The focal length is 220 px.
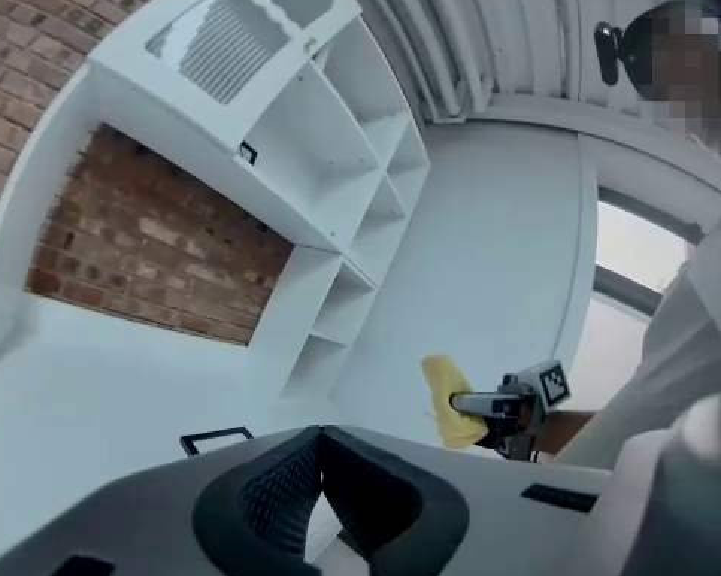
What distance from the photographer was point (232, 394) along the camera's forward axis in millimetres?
499

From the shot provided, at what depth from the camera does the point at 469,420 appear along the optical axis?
27.8cm

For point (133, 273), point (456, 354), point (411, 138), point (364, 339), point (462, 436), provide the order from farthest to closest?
point (364, 339) > point (456, 354) > point (411, 138) > point (133, 273) > point (462, 436)

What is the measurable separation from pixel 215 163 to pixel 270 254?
457mm

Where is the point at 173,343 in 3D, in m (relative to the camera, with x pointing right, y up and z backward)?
(-0.529, -0.150, -0.494)

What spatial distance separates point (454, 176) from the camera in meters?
1.378

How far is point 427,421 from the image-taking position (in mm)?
972

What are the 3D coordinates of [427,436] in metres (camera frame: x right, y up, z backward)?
(0.347, -0.694, -0.944)

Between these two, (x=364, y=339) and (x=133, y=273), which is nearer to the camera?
(x=133, y=273)

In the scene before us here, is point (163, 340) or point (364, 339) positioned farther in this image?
point (364, 339)

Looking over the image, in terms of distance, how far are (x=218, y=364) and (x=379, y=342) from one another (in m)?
0.817

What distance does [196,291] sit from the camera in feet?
1.979

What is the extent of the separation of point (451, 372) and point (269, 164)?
735mm

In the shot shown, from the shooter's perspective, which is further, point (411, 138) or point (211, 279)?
point (411, 138)

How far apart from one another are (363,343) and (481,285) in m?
0.683

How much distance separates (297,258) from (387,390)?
79.5cm

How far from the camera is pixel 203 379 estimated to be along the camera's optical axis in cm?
48.5

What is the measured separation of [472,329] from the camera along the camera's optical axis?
105.4 cm

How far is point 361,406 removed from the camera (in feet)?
3.636

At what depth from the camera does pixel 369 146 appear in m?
0.659

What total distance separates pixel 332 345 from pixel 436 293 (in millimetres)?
624

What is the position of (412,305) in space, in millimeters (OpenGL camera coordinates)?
(278, -88, -1205)

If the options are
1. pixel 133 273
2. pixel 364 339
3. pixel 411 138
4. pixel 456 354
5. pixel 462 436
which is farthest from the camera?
pixel 364 339
